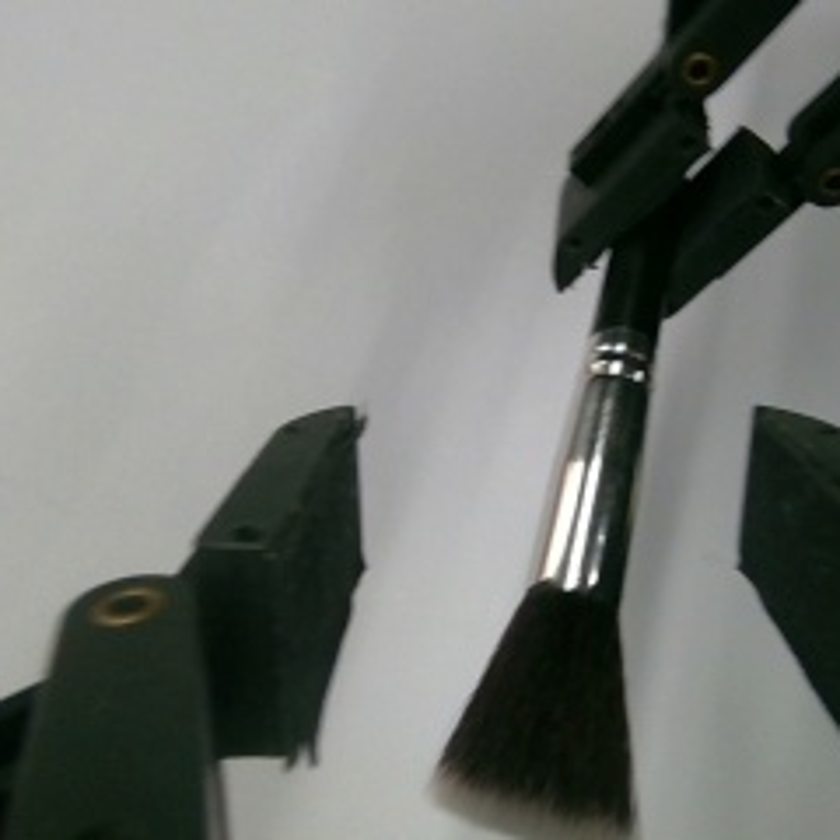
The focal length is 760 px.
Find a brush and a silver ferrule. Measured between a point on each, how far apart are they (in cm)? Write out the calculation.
Brush: at (537, 757), depth ≈ 9.0 cm
Silver ferrule: at (589, 530), depth ≈ 10.7 cm
Difference in the image plane ≈ 2.6 cm
Depth difference = 10.7 - 9.0 = 1.7 cm
Total distance = √(difference in the image plane² + depth difference²) = √(2.6² + 1.7²) = 3.1 cm
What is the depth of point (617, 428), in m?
0.12
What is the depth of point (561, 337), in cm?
24.6
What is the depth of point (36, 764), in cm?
5.2
